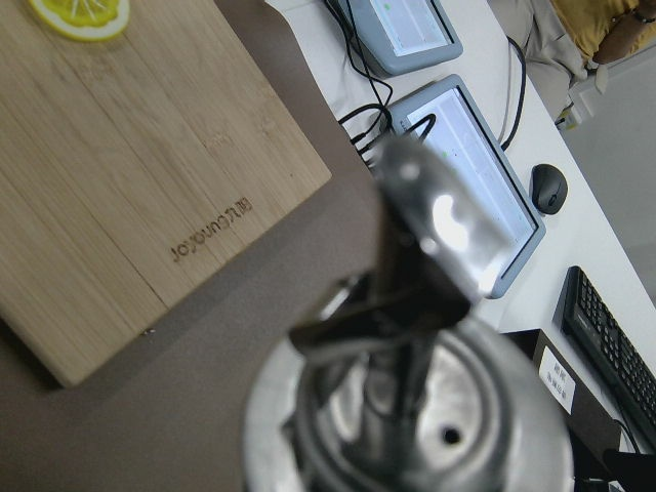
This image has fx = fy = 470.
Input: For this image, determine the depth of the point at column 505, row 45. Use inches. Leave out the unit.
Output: 36.3
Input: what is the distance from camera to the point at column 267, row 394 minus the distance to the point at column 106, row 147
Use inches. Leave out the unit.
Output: -3.7
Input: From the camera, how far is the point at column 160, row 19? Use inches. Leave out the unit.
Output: 12.7
